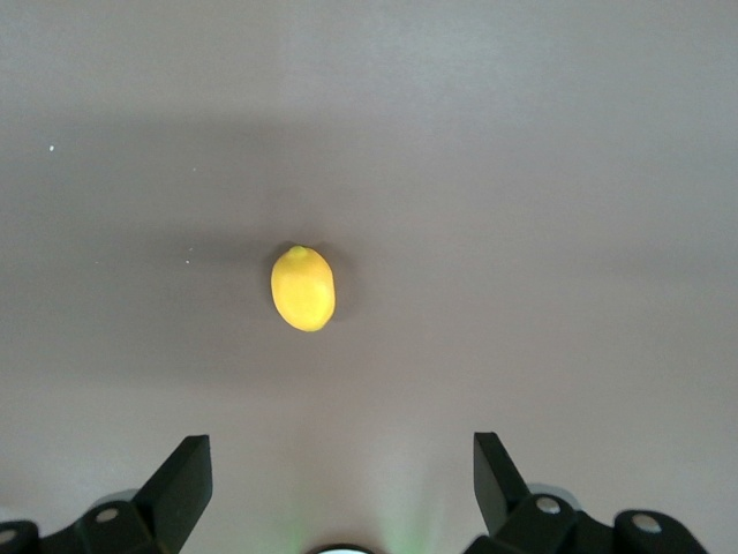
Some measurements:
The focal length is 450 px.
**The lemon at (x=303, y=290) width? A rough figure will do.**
6 centimeters

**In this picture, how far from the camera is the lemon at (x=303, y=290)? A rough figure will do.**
43 centimeters

